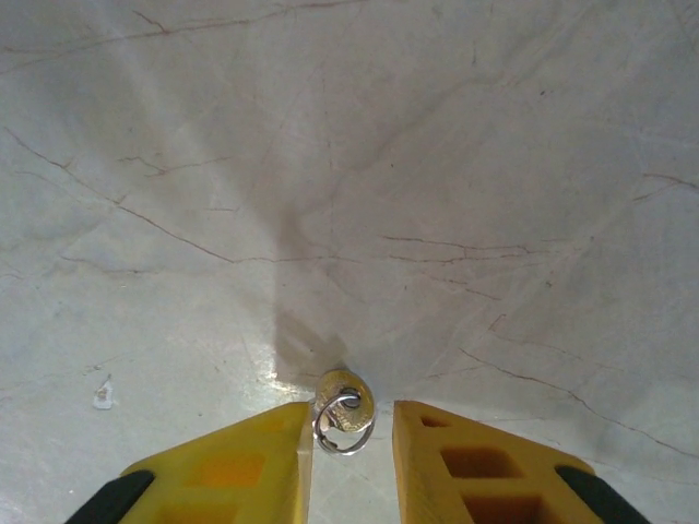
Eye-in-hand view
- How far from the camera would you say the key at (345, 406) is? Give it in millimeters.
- Approximately 104 mm
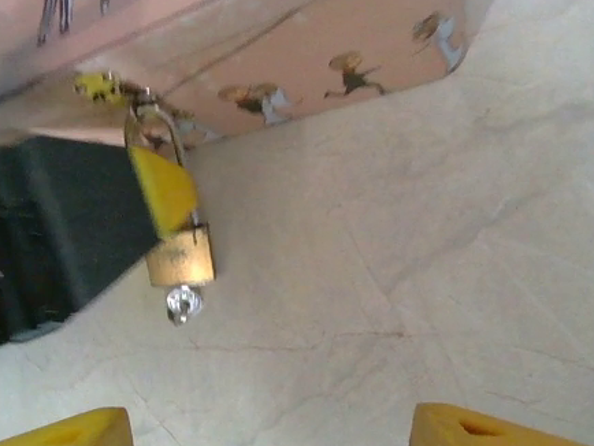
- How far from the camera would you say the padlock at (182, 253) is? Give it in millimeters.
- Approximately 237 mm
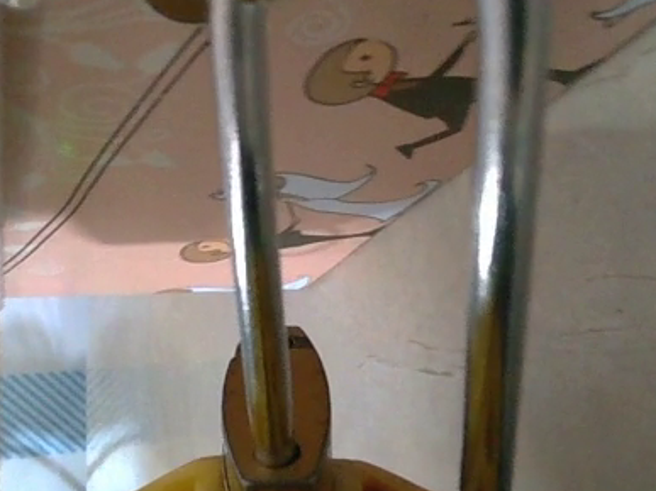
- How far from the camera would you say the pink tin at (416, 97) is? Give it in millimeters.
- Approximately 86 mm
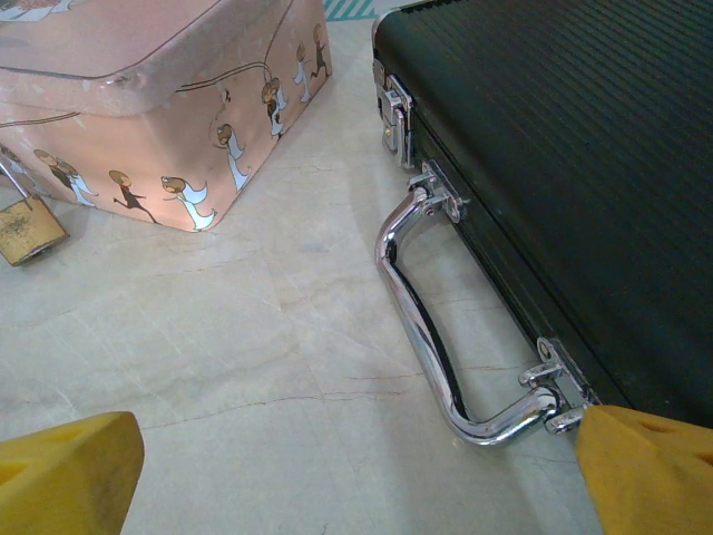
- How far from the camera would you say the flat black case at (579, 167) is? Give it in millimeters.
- Approximately 129 mm
